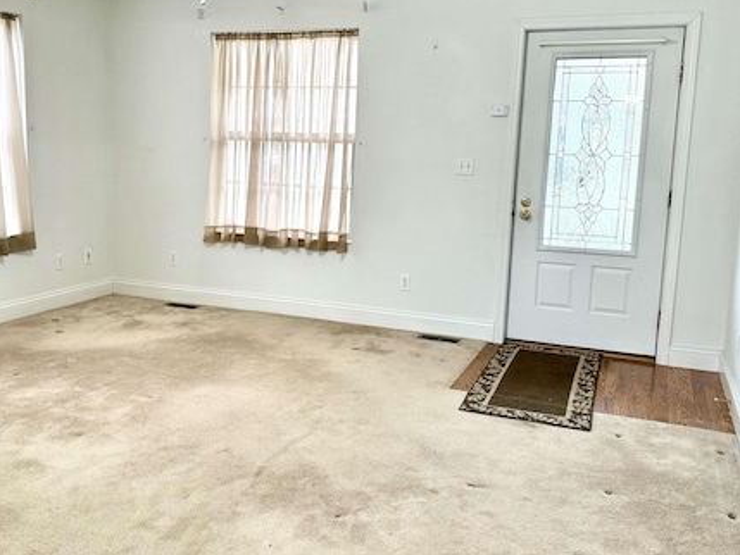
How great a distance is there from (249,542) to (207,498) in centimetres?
34

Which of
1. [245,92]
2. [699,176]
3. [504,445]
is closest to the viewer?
[504,445]

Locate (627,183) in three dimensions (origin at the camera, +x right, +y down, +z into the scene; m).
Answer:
(1.65, -0.61, 4.82)

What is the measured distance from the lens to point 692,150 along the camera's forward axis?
4.61m

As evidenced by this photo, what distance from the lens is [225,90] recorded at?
5.61 meters

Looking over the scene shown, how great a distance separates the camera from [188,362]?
4426mm

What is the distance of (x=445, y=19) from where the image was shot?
499 centimetres

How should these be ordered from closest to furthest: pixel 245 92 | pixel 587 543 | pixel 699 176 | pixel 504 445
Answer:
pixel 587 543
pixel 504 445
pixel 699 176
pixel 245 92

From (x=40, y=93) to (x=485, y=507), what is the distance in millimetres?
4378

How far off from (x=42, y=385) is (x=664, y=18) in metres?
4.23

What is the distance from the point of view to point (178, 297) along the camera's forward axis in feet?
19.8

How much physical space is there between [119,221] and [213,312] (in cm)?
125

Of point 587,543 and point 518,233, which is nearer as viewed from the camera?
point 587,543

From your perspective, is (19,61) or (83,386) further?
(19,61)

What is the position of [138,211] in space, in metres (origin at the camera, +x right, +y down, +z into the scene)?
(-1.94, -0.56, 6.06)

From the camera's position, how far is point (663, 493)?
118 inches

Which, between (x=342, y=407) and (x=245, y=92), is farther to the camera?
(x=245, y=92)

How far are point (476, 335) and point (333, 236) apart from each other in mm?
1262

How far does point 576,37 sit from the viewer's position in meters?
4.78

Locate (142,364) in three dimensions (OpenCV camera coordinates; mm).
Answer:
(-1367, 521, 4352)

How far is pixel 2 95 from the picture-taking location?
4910 mm

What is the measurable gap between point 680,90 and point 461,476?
2.94m

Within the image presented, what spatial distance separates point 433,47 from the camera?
504 centimetres
